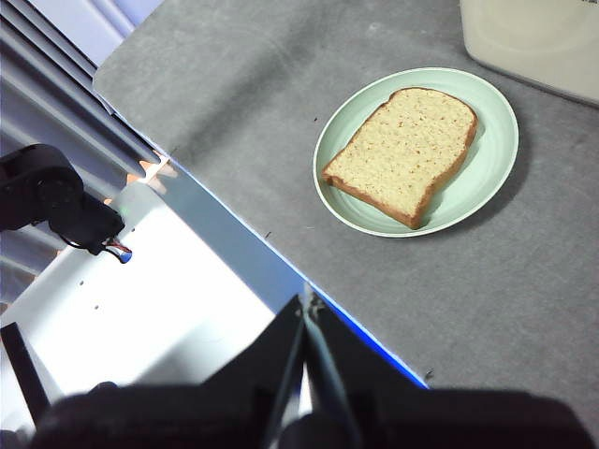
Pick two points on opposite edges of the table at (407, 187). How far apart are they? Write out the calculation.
Real size ≈ 29.0 cm
Endpoints: (319, 287), (505, 77)
Size in the image = sqrt((505 - 319)^2 + (287 - 77)^2) = 281 px
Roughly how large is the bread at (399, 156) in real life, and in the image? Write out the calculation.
Real size ≈ 14.1 cm
Endpoints: (367, 203), (444, 92)
Size in the image = sqrt((444 - 367)^2 + (203 - 92)^2) = 135 px
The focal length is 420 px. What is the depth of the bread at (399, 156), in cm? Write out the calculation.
Depth = focal length * real size / size in the image = 420 * 14.1 / 135 = 43.9 cm
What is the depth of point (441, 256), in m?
0.384
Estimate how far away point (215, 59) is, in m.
0.645
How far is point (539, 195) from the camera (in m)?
0.374
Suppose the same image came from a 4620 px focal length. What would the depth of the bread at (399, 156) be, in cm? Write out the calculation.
Depth = focal length * real size / size in the image = 4620 * 14.1 / 135 = 482.5 cm
